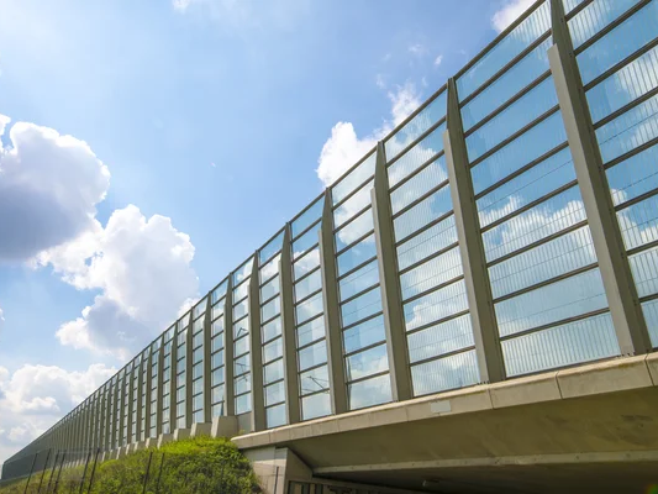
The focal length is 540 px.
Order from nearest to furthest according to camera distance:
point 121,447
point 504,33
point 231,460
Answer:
point 504,33 < point 231,460 < point 121,447

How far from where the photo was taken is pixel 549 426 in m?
14.2

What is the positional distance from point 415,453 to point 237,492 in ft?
34.5

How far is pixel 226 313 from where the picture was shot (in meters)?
36.8

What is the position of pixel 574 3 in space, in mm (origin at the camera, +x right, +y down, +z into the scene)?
(6889, -6841, 15388)

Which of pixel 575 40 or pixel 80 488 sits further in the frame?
pixel 80 488

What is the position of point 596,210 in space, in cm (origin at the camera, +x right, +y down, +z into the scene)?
(654, -89, 1340)

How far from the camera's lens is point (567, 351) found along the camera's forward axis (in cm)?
1461

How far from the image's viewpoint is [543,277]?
50.9 ft

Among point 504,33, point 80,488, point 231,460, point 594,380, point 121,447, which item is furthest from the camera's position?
point 121,447

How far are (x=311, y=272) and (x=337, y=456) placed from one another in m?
8.84

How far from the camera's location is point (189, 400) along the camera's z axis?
42.0m

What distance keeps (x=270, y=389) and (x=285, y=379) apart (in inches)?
136

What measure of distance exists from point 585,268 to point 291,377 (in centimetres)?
1643

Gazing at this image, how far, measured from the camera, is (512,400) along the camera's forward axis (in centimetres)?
1409

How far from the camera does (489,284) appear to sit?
16972 mm

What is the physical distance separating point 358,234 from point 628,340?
42.0 ft

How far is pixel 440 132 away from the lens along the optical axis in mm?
19686

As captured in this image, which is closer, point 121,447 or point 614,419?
point 614,419

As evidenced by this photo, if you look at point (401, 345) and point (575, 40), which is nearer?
point (575, 40)

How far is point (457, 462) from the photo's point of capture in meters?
17.4

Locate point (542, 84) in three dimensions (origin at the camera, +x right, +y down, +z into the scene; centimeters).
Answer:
(621, -472, 1594)

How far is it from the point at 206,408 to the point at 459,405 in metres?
26.8
